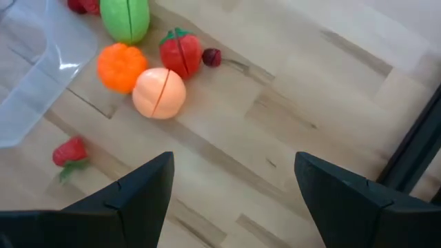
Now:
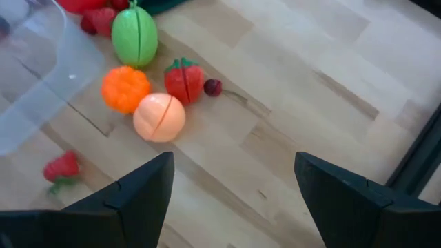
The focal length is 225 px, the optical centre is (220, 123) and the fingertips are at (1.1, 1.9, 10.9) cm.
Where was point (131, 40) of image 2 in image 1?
[121, 14]
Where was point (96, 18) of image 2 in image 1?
out of view
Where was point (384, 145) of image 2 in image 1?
[399, 102]
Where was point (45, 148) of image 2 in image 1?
[52, 135]
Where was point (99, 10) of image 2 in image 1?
out of view
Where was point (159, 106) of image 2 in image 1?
[157, 81]
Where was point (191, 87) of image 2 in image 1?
[189, 59]
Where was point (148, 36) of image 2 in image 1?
[138, 8]
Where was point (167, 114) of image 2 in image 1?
[166, 89]
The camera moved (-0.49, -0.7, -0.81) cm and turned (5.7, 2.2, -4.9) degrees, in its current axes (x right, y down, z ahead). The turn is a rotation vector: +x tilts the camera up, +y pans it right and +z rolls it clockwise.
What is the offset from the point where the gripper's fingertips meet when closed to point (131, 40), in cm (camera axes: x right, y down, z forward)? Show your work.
Same point in image 1: (121, 14)
Lens distortion: small
Corrected for the turn = (121, 14) rotated by (-5.7, -2.2, 4.9) degrees = (124, 31)
Disparity in y = 31 − 40 = -9 px, too small to triangulate
Depth ≈ 23.6 cm
Right of the camera = (x − centre x) × depth / focal length = (131 − 220) × 23.6 / 225 = -9.3 cm
Down from the camera = (y − centre y) × depth / focal length = (40 − 123) × 23.6 / 225 = -8.7 cm
From the fingertips = (right, down, depth) − fingertips = (-9.3, -8.7, 23.6) − (1.1, 1.9, 10.9) = (-10.4, -10.6, 12.7) cm
Between the fingers? no
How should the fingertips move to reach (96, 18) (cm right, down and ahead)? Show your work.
Same point in image 1: out of view, so can't triangulate
Depth ≈ 25.8 cm
Right of the camera ≈ -14.3 cm
Down from the camera ≈ -12.2 cm
From the fingertips = (right, down, depth) − fingertips = (-14.3, -12.2, 25.8) − (1.1, 1.9, 10.9) = (-15.4, -14.1, 14.9) cm
Between the fingers? no
